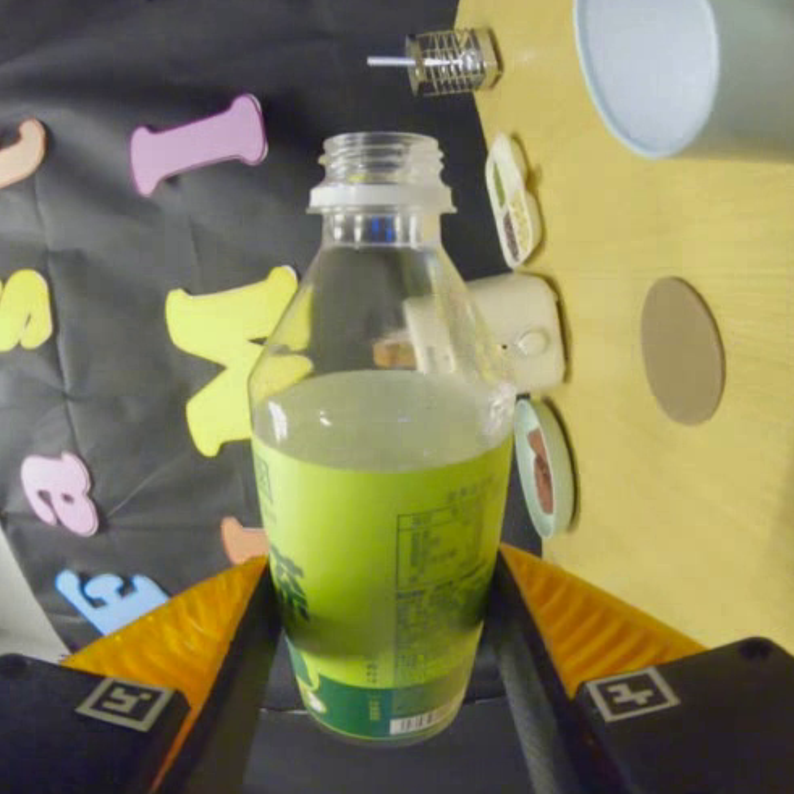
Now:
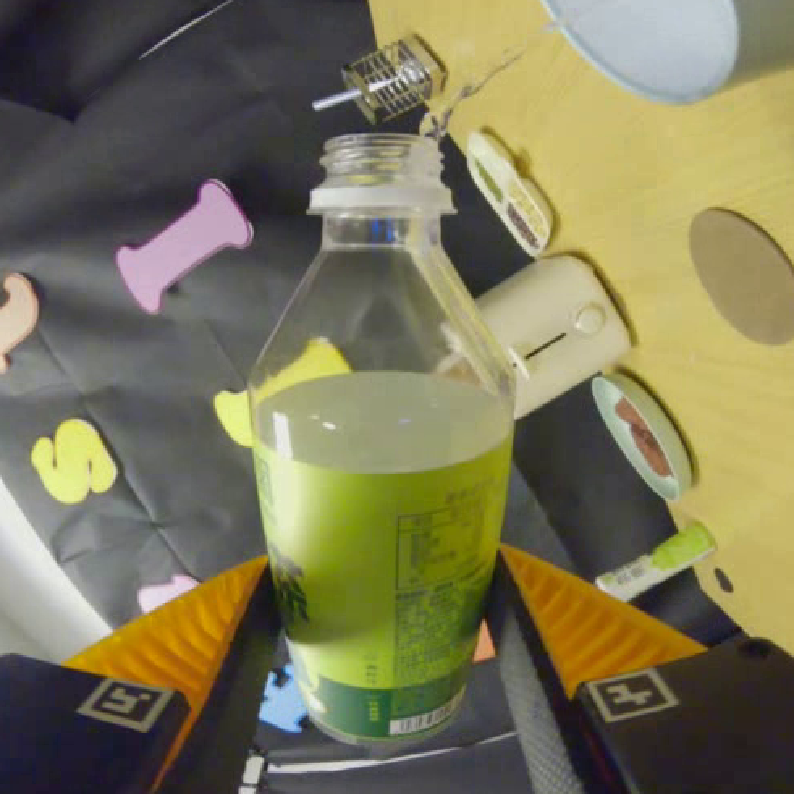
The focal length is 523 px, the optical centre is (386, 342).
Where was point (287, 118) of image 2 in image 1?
[341, 63]
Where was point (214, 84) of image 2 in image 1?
[294, 10]
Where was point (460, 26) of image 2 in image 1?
[531, 33]
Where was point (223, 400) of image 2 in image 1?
[177, 298]
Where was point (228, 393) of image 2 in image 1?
[184, 293]
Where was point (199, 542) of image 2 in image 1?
[101, 426]
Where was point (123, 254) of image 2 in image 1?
[140, 134]
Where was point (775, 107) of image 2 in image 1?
[769, 202]
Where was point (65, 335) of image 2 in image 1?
[56, 190]
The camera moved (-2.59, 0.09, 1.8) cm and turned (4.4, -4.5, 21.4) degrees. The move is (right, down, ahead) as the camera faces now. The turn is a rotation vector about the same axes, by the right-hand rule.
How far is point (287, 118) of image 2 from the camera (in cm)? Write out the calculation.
Same point in image 1: (341, 63)
Lens distortion: too large to triangulate
Depth ≈ 81.9 cm
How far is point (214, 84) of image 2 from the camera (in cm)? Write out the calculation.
Same point in image 1: (294, 10)
Lens distortion: too large to triangulate
Depth ≈ 82.2 cm
